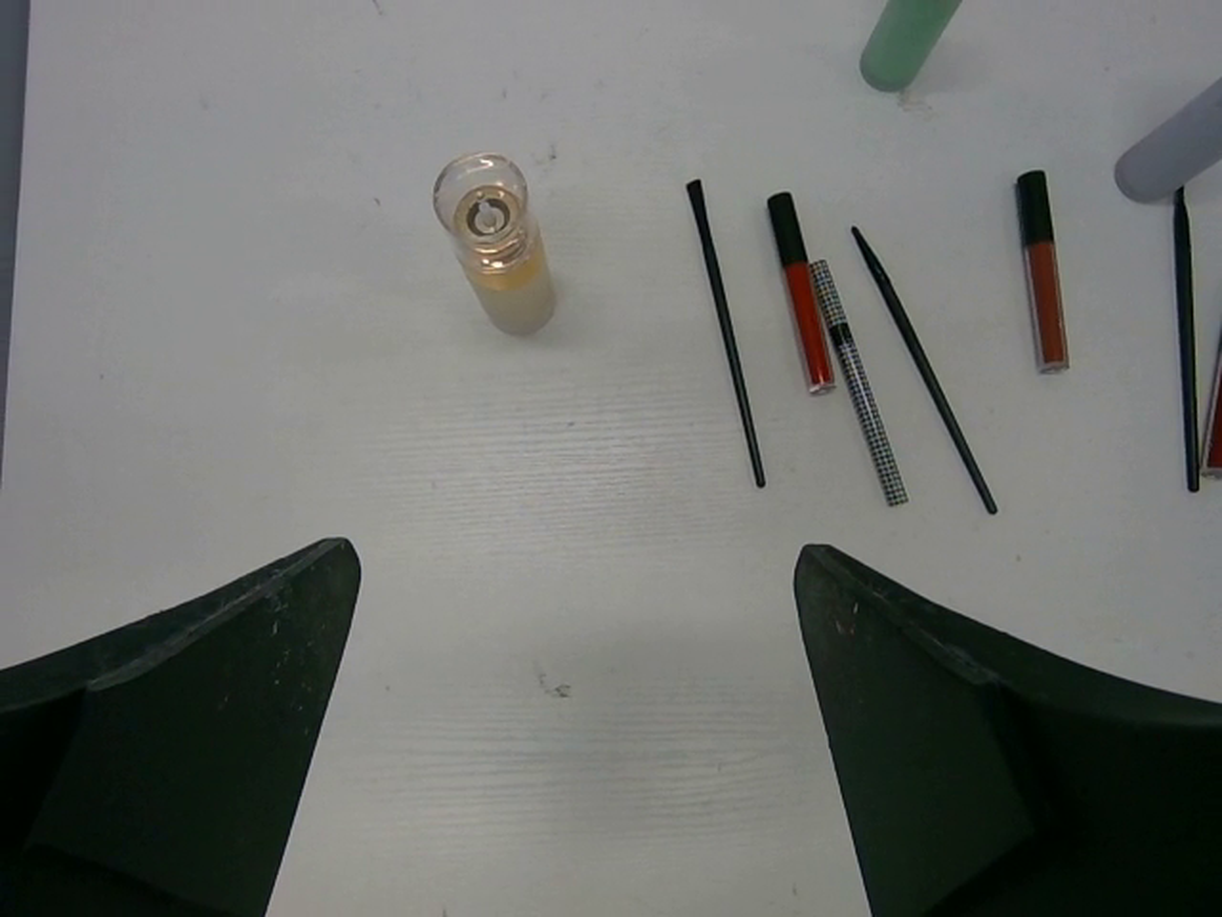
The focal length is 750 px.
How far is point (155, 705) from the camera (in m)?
0.084
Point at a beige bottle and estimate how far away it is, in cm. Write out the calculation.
Position in the image: (482, 201)
Edges: (461, 261), (535, 226)
Apparent span = sqrt((535 - 461)^2 + (261 - 226)^2) = 82 px
Real span: about 3.2 cm
Depth = focal length * real span / apparent span = 750 * 3.2 / 82 = 29.3 cm
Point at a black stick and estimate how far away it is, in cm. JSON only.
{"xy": [694, 186], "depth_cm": 38.7}
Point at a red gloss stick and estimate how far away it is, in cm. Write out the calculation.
Position in the image: (791, 249)
Edges: (779, 193), (824, 393)
Apparent span = sqrt((824 - 779)^2 + (393 - 193)^2) = 205 px
Real span: about 10.4 cm
Depth = focal length * real span / apparent span = 750 * 10.4 / 205 = 38.0 cm
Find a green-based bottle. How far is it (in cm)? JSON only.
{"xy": [909, 27], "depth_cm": 35.0}
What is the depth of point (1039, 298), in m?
0.371
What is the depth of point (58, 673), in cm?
8.0
